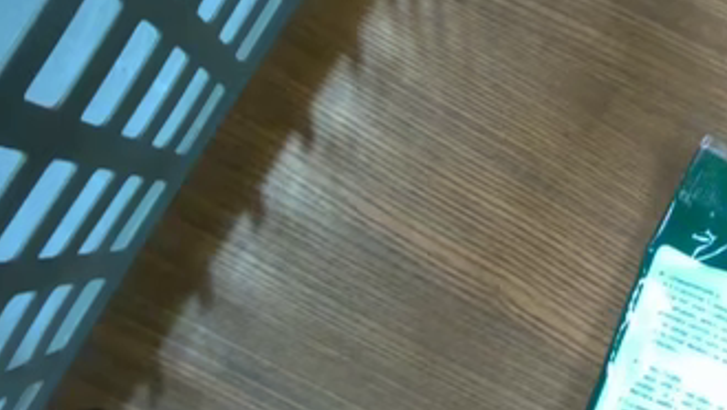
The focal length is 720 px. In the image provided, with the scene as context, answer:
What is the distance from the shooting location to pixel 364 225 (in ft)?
0.94

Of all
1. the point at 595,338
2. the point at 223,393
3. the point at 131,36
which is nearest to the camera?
the point at 131,36

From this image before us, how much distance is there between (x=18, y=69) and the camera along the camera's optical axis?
5.56 inches

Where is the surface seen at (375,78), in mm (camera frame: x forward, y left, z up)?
(292, -6, 51)

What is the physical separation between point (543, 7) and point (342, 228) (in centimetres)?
12.1

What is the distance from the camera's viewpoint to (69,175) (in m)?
0.18

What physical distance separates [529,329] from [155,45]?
16.8cm

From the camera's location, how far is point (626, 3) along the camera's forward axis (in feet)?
0.92

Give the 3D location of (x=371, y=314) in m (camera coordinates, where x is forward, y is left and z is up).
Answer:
(0.282, -0.004, -0.042)

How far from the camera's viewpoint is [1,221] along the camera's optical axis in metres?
0.17

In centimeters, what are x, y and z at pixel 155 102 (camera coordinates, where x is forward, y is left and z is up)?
(20.3, 5.4, 2.7)

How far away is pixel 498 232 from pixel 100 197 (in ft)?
0.47

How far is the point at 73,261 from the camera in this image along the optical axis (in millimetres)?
216

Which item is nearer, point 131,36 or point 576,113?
point 131,36

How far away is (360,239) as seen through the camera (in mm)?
286

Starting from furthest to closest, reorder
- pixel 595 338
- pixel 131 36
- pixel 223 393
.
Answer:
pixel 223 393
pixel 595 338
pixel 131 36

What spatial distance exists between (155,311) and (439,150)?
0.413 feet

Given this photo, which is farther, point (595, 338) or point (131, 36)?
point (595, 338)

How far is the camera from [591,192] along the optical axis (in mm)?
274

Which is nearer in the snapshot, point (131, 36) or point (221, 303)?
point (131, 36)

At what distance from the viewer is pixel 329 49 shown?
11.64 inches

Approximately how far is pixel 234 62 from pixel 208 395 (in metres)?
0.13
